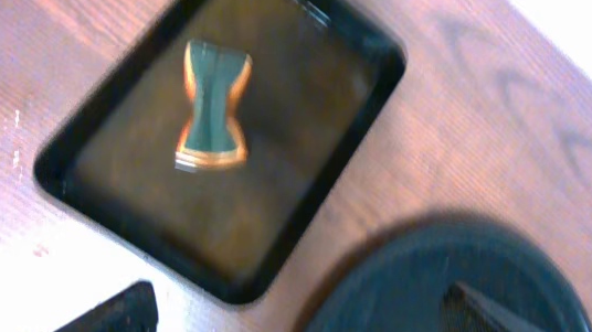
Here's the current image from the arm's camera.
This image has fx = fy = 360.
1. Compute the depth of the spot at pixel <382, 228> in camera coordinates.
Roughly 346 mm
2. Which would the camera see as farther away: the spot at pixel <475, 259> or the spot at pixel <186, 121>?
The spot at pixel <475, 259>
3. Checking: how far is the spot at pixel <490, 181> from my camera right now?
Roughly 387 mm
4. I need the actual distance from the spot at pixel <367, 161> to the spot at pixel <186, 121>, not the on-screen one.
Roughly 171 mm
5. What depth does the camera see the spot at pixel <367, 161> at?
Roughly 348 mm
6. I need to know: is the spot at pixel <259, 139> over 410 mm from the camera?
No
